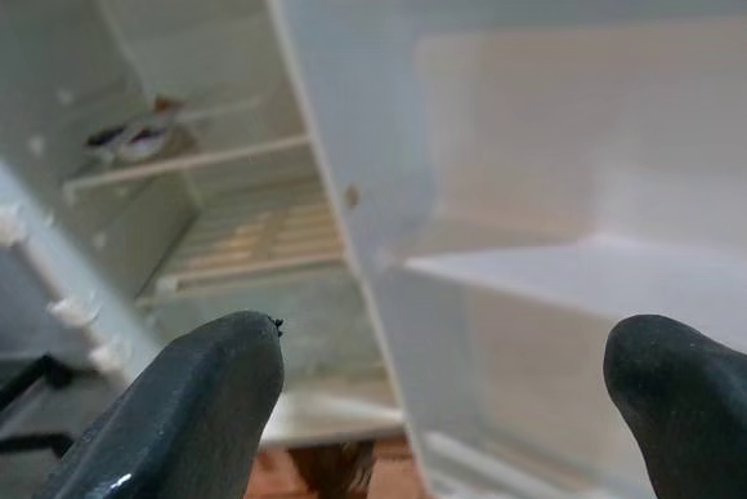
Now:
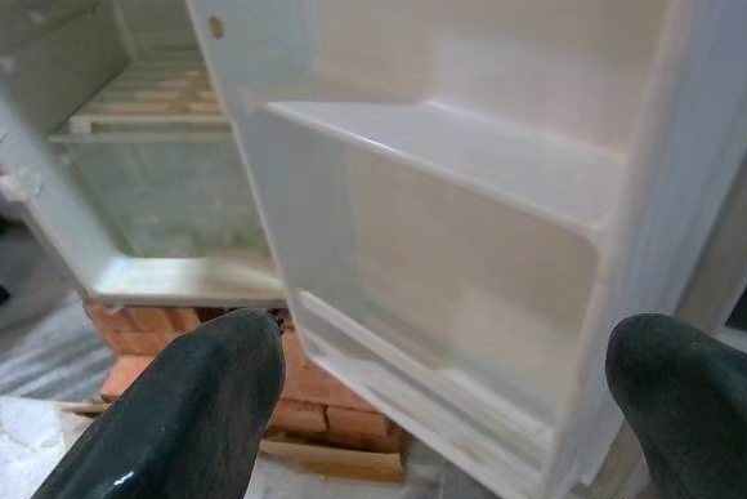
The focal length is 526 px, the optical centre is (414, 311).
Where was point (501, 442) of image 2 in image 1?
out of view
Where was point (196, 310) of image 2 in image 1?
[288, 451]
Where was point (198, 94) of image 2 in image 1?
[277, 237]
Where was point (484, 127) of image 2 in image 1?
[651, 256]
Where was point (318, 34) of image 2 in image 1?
[437, 180]
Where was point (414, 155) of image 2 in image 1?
[586, 301]
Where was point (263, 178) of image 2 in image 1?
[386, 329]
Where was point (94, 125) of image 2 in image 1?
[180, 283]
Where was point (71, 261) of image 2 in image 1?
hidden
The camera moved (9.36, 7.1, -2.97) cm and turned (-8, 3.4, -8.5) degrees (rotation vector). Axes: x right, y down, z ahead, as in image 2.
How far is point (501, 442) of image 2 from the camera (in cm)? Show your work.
In image 1: out of view, so can't triangulate
Depth ≈ 57.2 cm
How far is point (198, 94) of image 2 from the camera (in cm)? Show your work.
In image 1: (277, 237)
Lens distortion: small
Without the rotation = (277, 237) rotated by (8, -3.4, 8.5) degrees = (257, 135)
Parallax in x = 257 − 198 = 59 px
Pixels from centre = 257 − 414 = -157 px
Depth = (focal length × move right − pixels from centre × move ahead) / parallax = (526 × 9.36 − (-157) × (-2.97)) / 59 = (4923.36 − 466.29) / 59 = 4457.07 / 59 = 75.5 cm
